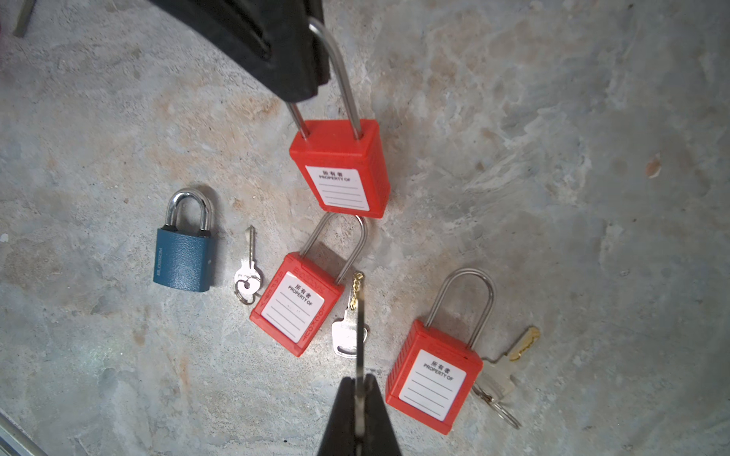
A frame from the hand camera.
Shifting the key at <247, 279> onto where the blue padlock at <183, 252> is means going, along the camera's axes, 0.038 m left, 0.018 m up and 0.008 m back.
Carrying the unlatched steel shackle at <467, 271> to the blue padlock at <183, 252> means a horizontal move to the left in the frame.
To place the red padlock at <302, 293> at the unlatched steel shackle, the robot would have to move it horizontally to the right in the image.
